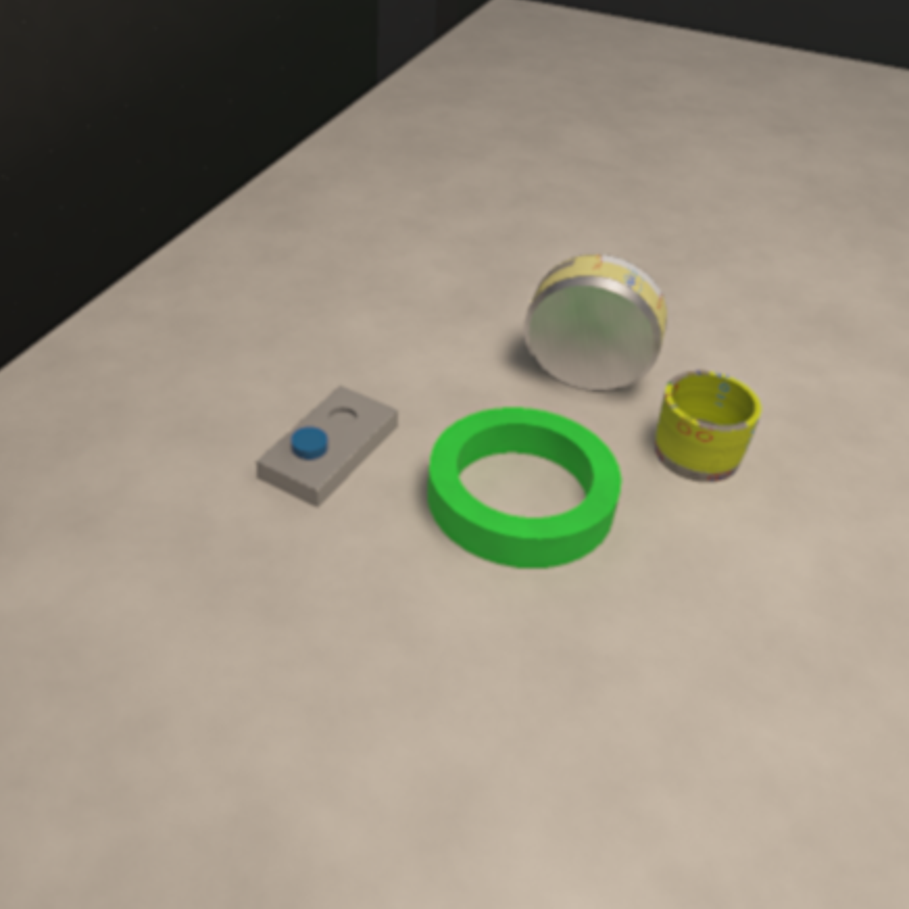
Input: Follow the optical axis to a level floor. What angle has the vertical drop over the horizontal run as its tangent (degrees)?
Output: 42
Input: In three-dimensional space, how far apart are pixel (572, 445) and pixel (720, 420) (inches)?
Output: 4.0
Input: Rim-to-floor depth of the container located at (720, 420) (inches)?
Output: 1.6
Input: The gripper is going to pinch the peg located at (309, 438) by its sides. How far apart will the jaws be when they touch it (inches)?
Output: 0.8
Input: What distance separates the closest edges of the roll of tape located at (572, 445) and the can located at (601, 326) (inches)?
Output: 2.1
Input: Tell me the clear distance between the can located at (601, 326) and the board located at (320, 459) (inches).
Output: 3.9
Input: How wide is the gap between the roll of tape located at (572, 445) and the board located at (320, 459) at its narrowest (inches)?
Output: 1.5
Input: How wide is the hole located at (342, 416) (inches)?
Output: 0.7
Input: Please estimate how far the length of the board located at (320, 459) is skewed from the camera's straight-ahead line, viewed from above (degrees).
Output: 26
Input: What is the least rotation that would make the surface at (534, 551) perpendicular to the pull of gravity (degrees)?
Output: 90
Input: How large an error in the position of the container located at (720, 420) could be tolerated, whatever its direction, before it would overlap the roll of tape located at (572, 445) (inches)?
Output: 1.5
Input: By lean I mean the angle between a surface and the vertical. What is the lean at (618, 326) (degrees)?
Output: 0
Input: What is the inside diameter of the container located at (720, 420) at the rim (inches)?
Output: 1.9
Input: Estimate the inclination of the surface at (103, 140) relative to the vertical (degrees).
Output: 0
